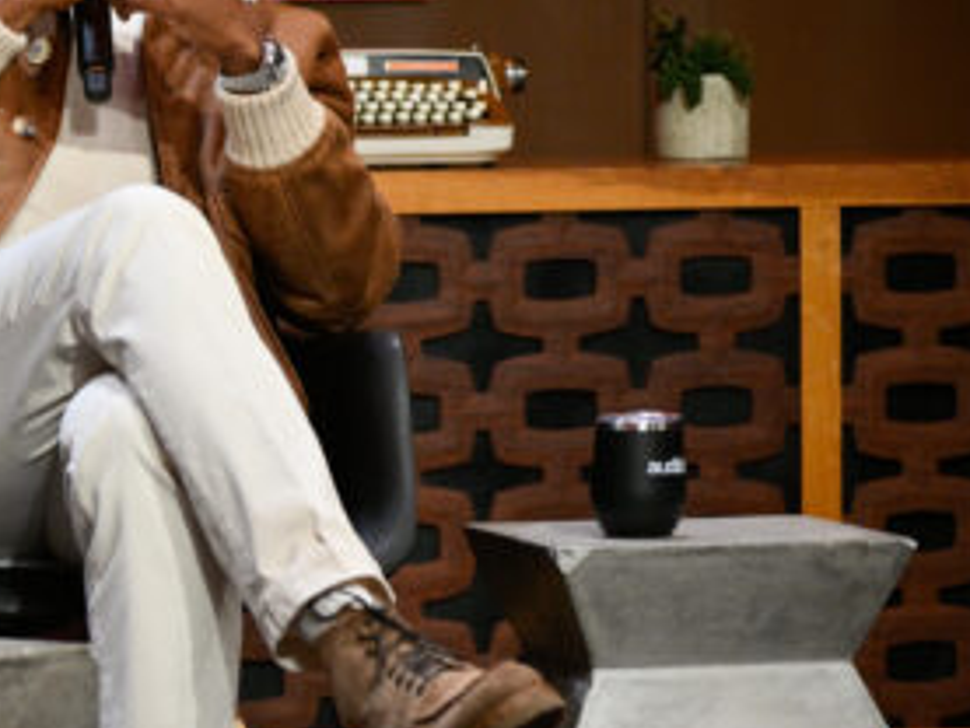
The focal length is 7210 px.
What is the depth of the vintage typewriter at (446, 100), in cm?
953.9
